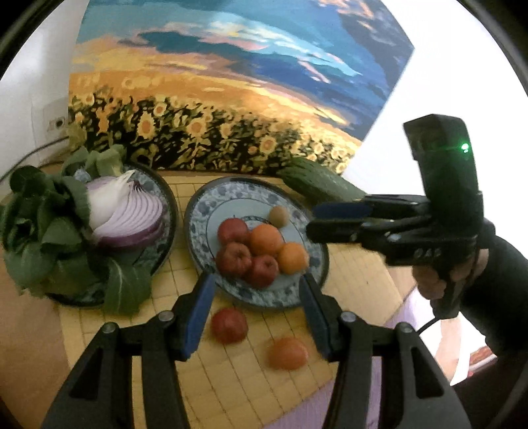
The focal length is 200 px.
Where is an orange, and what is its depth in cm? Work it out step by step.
Position in the image: (294, 259)
Edge pixels: (287, 242), (297, 272)
Span in pixels = √((297 − 287)² + (272 − 242)²) = 32 px
True span ≈ 3.3 cm
Distance from the camera = focal length × true span ÷ span in pixels = 200 × 3.3 ÷ 32 = 20.6 cm
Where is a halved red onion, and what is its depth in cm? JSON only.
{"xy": [134, 225], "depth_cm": 12.7}
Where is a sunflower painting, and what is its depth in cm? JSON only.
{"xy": [211, 85], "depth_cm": 18.6}
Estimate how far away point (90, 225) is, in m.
0.110
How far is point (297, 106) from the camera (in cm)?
24.9
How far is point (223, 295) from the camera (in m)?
0.163
